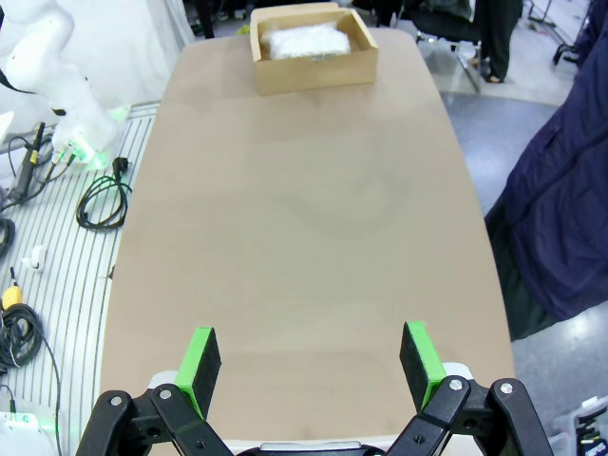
what depth is point (126, 175) at
[mm] Roughly is fine. Number only. 761
what depth is point (441, 289) at
[mm] Roughly is fine. Number only. 459
what depth is the wrap @ (305, 39) at
[mm] Roughly is fine. Number only. 670
what depth is point (157, 279) at
[mm] Roughly is fine. Number only. 490
what depth is point (550, 35) at
[mm] Roughly is fine. Number only. 2475
what depth is point (515, 22) at
[mm] Roughly is fine. Number only. 1704
how far between point (157, 279) and the wrap @ (305, 39)
[mm] Roughly is fine. Number only. 571
i need the depth for point (305, 389)
[mm] Roughly is fine. Number only. 409
